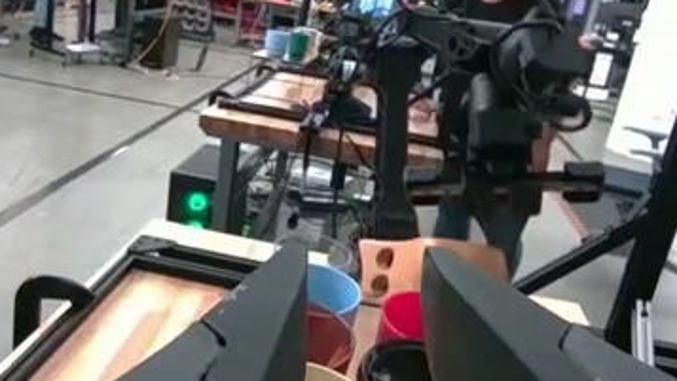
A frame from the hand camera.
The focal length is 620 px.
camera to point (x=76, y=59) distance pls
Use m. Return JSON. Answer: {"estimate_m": 6.045}
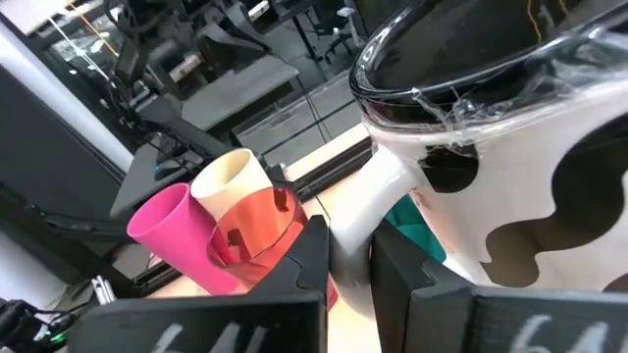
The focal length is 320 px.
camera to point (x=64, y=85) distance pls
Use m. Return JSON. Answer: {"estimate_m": 2.950}
